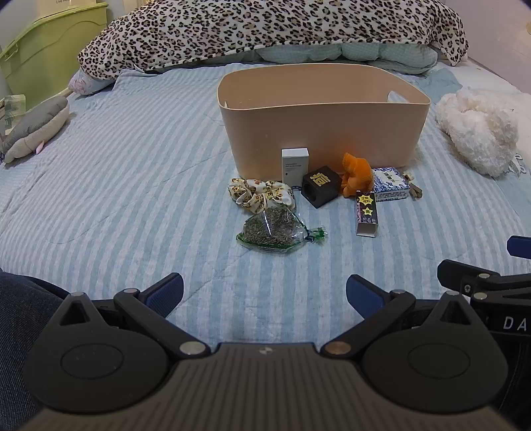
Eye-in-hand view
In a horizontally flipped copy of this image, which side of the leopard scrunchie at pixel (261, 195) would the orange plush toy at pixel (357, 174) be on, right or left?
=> left
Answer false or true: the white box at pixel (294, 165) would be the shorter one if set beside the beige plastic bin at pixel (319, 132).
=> true
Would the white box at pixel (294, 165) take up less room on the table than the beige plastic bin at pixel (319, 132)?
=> yes
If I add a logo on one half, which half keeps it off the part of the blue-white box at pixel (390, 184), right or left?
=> left
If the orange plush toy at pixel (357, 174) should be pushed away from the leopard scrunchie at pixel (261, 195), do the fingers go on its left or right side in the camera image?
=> left
